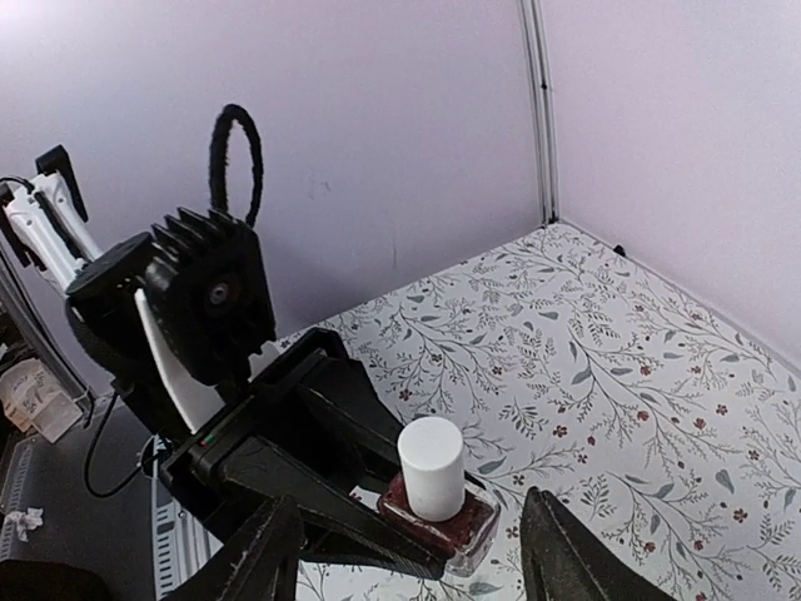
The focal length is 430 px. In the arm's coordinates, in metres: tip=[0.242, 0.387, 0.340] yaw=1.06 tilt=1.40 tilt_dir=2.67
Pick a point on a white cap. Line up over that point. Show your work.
White cap: at (429, 443)
Where the gripper would land: (428, 555)
Offset right in the image ≈ 0.008 m
Offset up in the image ≈ 0.012 m
Image right, in the arm's axes = (cos(yaw), sin(yaw)) = (cos(1.06), sin(1.06)) = (0.489, 0.872)
Image up, in the arm's axes = (-sin(yaw), cos(yaw)) = (-0.872, 0.489)
Move = offset right × image right + offset up × image up = 0.008 × (0.489, 0.872) + 0.012 × (-0.872, 0.489) = (-0.007, 0.013) m
New position = tip + move = (0.242, 0.387) + (-0.007, 0.013) = (0.235, 0.400) m
Length of the move = √((-0.007)² + 0.013²) = 0.015 m
Lined up before moving (within 0.02 m)? 0.015 < 0.02, so yes
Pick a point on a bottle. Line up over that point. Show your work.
Bottle: at (429, 500)
Where the gripper would land: (428, 555)
Offset right in the image ≈ 0.005 m
Offset up in the image ≈ 0.006 m
Image right, in the arm's axes = (cos(yaw), sin(yaw)) = (cos(1.06), sin(1.06)) = (0.489, 0.872)
Image up, in the arm's axes = (-sin(yaw), cos(yaw)) = (-0.872, 0.489)
Move = offset right × image right + offset up × image up = 0.005 × (0.489, 0.872) + 0.006 × (-0.872, 0.489) = (-0.003, 0.007) m
New position = tip + move = (0.242, 0.387) + (-0.003, 0.007) = (0.239, 0.394) m
Length of the move = √((-0.003)² + 0.007²) = 0.008 m
Lined up before moving (within 0.02 m)? 0.008 < 0.02, so yes
